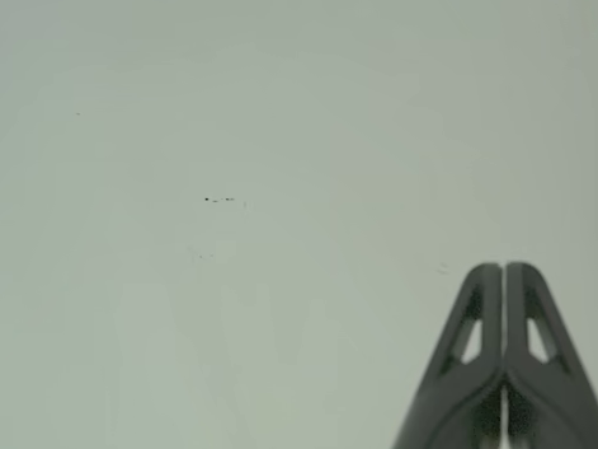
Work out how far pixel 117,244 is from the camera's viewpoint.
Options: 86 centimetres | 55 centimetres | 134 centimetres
86 centimetres
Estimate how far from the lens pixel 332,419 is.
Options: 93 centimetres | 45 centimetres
93 centimetres
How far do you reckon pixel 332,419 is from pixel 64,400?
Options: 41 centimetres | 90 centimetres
41 centimetres
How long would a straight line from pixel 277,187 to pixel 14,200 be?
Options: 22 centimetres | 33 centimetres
33 centimetres
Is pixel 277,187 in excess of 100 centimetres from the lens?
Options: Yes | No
No
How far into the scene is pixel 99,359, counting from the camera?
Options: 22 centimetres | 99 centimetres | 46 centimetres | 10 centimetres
99 centimetres
